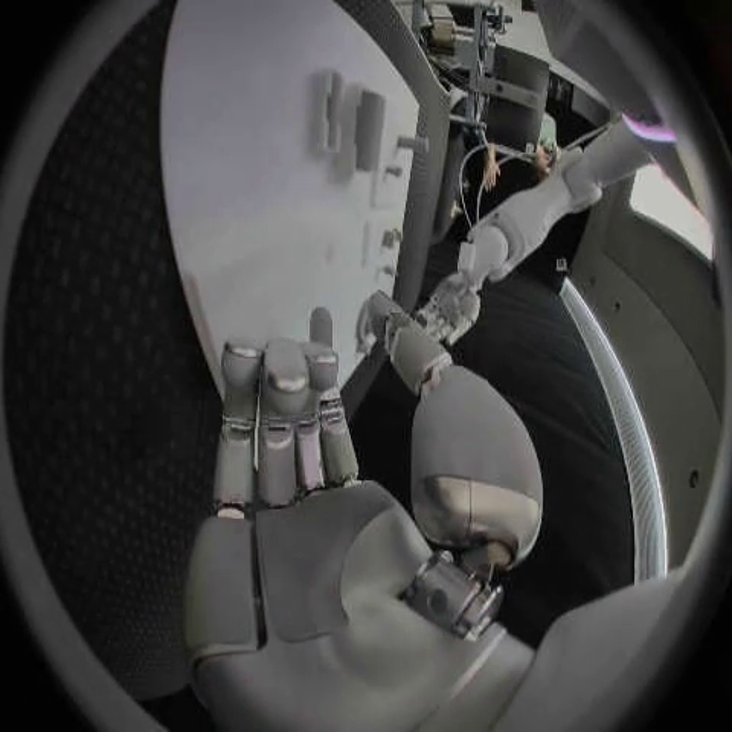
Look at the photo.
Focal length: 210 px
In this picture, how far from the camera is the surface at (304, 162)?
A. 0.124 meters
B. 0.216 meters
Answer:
A
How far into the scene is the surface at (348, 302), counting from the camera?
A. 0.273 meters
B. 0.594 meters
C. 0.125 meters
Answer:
A
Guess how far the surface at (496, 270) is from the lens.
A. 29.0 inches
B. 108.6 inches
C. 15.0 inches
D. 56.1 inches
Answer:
C
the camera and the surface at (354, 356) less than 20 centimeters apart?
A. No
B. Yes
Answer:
A
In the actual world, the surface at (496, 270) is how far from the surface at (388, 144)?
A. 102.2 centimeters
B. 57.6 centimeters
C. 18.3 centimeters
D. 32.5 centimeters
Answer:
D
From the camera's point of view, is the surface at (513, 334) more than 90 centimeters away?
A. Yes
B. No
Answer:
A
